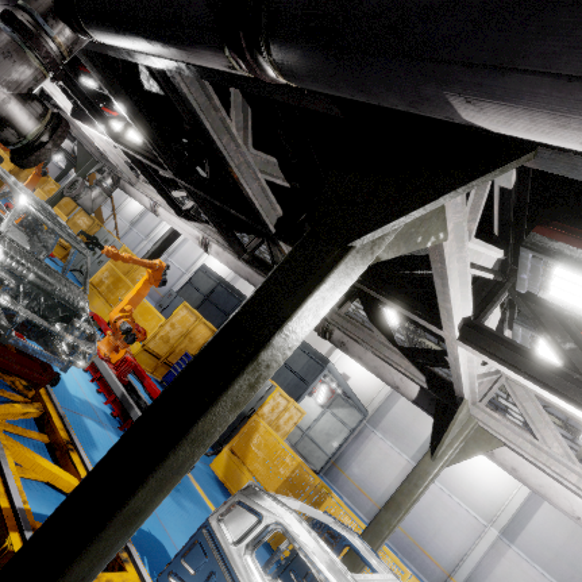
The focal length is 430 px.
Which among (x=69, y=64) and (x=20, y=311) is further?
(x=69, y=64)

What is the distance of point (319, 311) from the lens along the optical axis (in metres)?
1.56

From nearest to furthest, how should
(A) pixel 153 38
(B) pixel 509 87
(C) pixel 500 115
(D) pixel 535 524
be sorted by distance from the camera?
(B) pixel 509 87, (C) pixel 500 115, (A) pixel 153 38, (D) pixel 535 524

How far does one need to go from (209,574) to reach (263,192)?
3040 millimetres

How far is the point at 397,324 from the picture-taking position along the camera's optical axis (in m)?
19.7

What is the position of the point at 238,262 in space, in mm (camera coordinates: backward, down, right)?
(-7377, -495, -944)

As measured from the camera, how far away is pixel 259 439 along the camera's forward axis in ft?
30.3

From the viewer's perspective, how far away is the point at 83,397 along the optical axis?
6731mm

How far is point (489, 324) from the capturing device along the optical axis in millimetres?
3694

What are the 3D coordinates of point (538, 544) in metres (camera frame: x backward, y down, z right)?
(-21.71, 11.69, 11.21)

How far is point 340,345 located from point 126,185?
6.83 metres

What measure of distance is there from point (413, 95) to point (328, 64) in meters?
0.34

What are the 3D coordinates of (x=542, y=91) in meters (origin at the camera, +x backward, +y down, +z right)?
(-1.10, -0.48, 0.59)

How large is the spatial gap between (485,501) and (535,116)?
85.7 ft

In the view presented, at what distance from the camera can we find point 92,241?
23.0 ft

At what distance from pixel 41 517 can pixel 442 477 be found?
24198 mm

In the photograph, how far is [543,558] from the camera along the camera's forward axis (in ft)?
70.2

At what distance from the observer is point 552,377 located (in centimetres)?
300

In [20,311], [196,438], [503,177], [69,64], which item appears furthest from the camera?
[69,64]

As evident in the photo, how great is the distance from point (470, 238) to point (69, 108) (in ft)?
26.5

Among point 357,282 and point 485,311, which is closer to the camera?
point 485,311

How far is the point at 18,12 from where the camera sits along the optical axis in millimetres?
2947

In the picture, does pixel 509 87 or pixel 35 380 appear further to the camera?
pixel 35 380
